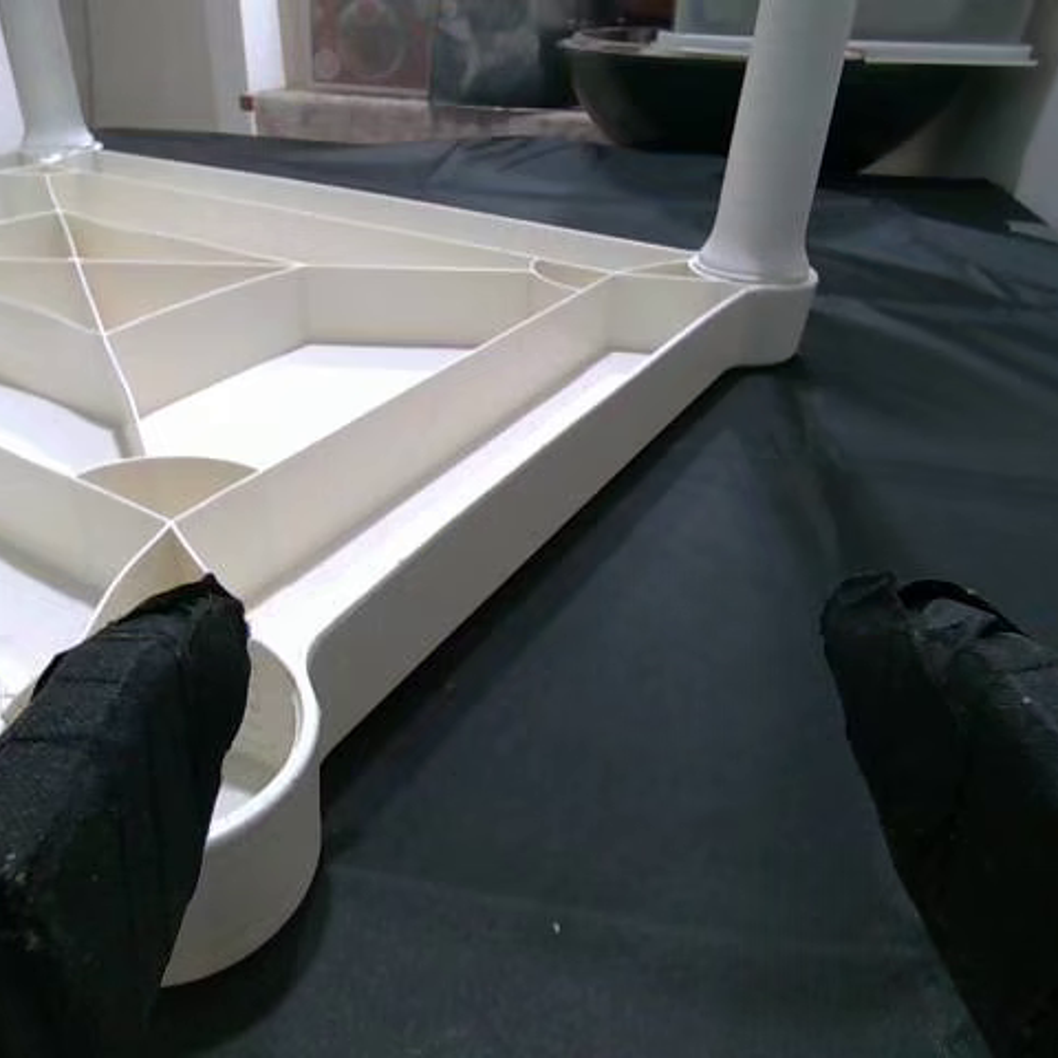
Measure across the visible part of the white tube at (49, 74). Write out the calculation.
True span ~ 3.6 cm
Opposite edges: (15, 81), (71, 71)
Apparent span = sqrt((71 - 15)**2 + (81 - 71)**2) = 57 px
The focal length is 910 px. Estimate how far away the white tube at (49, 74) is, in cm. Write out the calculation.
Depth = focal length * true span / apparent span = 910 * 3.6 / 57 = 57.5 cm
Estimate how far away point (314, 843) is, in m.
0.160
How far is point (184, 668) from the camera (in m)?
0.087
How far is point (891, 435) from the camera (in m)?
0.338
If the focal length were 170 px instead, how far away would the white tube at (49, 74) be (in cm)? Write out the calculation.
Depth = focal length * true span / apparent span = 170 * 3.6 / 57 = 10.7 cm
